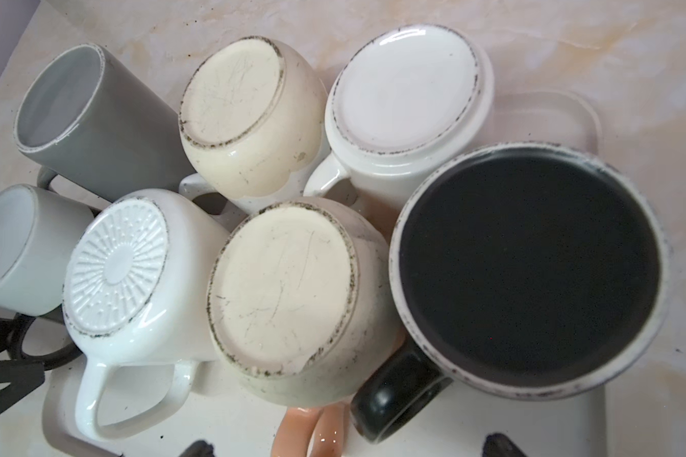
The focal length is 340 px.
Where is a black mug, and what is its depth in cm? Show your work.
Pixel: (528, 265)
Edge pixels: (468, 153), (526, 399)
Size in the image = √((526 - 468)² + (399 - 153)²) = 253 px
Actual size ≈ 7.7 cm
Depth = focal length × actual size / size in the image = 340 × 7.7 / 253 = 10.3 cm
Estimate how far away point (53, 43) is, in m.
0.513
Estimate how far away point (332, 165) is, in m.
0.178
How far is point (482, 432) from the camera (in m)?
0.178
